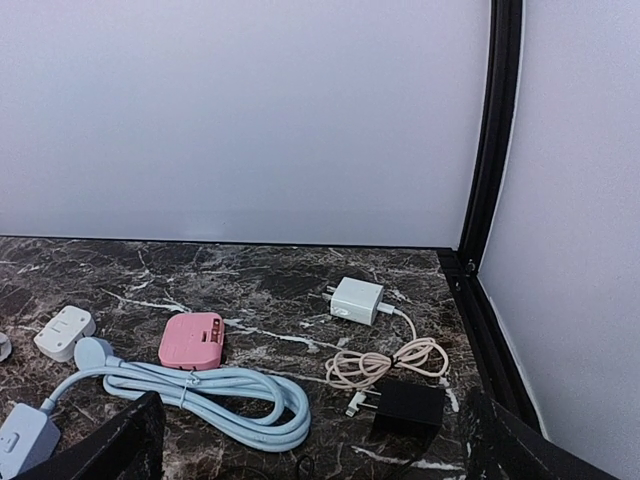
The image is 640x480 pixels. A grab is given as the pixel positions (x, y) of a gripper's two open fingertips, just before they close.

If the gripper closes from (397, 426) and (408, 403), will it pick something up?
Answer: No

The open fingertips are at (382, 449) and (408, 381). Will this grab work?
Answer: Yes

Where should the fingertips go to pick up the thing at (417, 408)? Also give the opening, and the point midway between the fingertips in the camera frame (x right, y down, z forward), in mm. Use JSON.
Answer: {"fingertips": [[363, 395], [450, 439]], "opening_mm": 77, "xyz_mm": [72, 133, 228]}

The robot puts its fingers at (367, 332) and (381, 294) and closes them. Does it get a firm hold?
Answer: Yes

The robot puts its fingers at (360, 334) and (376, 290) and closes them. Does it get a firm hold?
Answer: Yes

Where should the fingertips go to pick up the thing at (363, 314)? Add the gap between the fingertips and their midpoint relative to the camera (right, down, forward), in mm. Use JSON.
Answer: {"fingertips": [[321, 314], [404, 309]], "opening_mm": 84, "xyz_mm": [52, 71, 332]}

